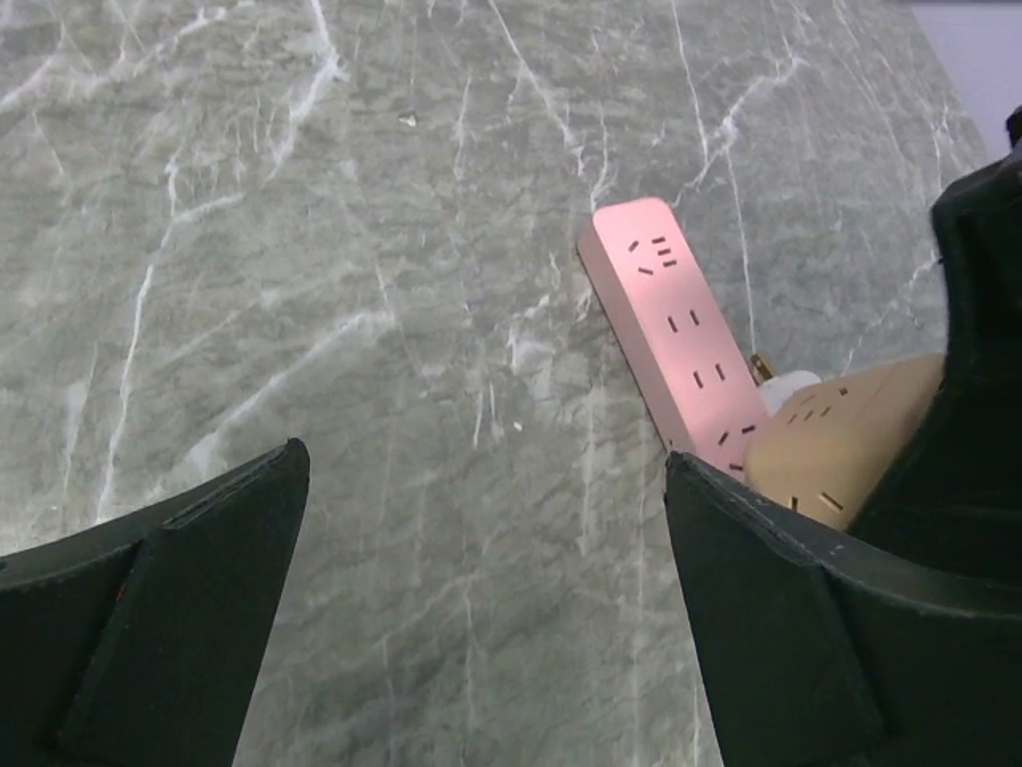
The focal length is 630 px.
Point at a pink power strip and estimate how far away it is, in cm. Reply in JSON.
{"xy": [697, 387], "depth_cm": 28.0}
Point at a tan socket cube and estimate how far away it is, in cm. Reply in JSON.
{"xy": [818, 459], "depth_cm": 19.3}
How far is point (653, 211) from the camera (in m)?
0.309
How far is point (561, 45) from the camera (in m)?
0.371
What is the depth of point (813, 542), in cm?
8.9
